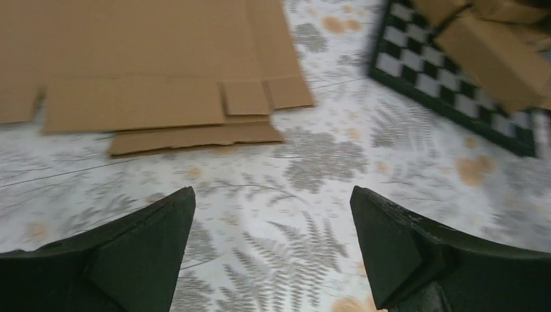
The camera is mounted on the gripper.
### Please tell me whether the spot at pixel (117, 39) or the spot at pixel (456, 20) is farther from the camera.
spot at pixel (456, 20)

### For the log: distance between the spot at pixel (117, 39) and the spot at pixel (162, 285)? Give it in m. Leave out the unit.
0.332

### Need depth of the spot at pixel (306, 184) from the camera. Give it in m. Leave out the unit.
0.336

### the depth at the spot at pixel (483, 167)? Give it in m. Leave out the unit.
0.430

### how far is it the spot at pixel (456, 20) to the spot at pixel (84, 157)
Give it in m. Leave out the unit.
0.558

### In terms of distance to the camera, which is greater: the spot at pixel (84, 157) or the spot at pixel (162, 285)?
spot at pixel (84, 157)

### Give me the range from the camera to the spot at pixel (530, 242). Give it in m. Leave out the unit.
0.397

